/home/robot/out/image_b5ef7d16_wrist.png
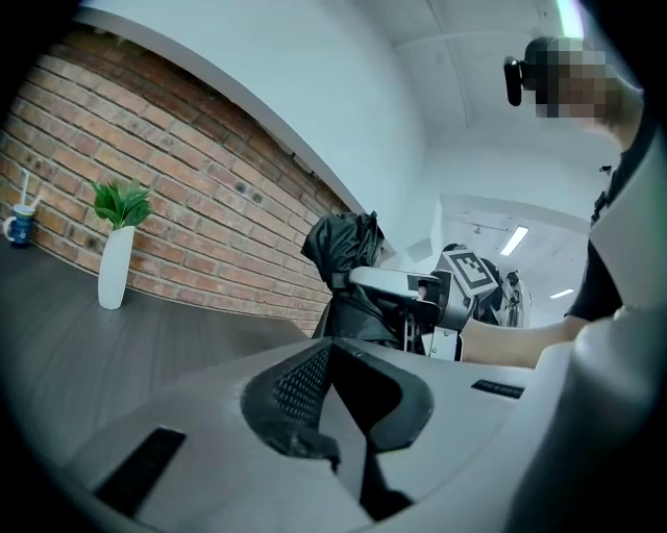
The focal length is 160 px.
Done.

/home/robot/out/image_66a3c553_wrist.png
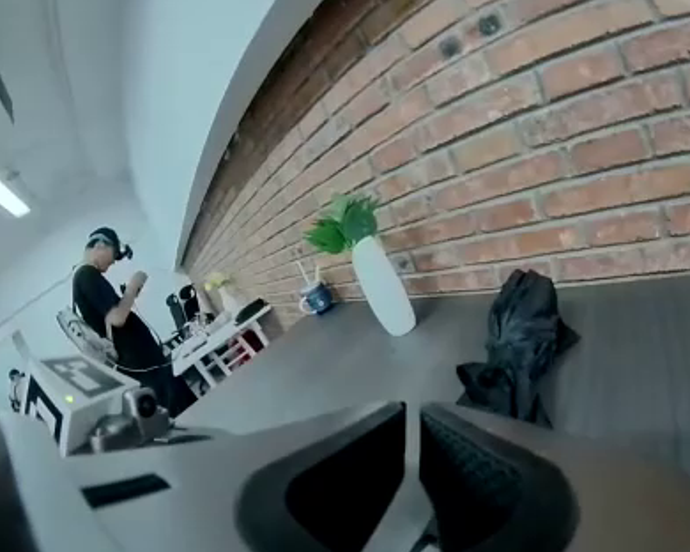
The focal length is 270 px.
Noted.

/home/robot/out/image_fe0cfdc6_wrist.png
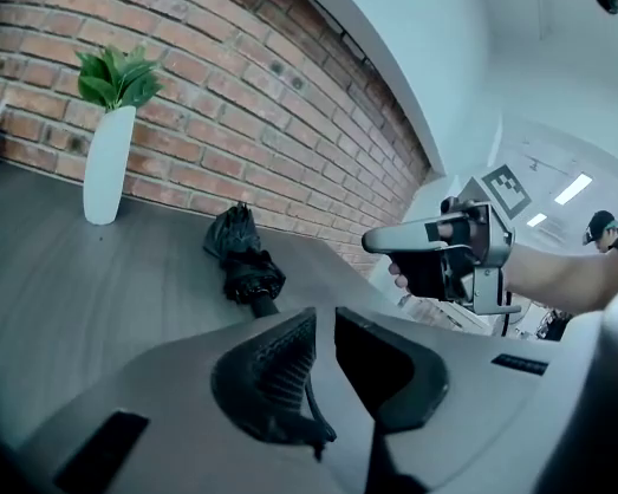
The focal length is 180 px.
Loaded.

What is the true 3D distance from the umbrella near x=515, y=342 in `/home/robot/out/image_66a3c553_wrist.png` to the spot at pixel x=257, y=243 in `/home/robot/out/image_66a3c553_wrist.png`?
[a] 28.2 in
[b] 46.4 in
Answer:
b
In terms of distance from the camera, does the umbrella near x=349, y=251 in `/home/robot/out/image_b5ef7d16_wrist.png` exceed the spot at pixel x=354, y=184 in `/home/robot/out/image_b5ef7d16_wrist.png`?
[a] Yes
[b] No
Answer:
b
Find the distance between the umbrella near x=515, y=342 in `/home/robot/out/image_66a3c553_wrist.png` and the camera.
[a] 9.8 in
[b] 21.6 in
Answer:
a
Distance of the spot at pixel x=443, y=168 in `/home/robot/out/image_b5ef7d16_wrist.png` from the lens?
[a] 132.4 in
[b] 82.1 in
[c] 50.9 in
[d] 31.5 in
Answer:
c
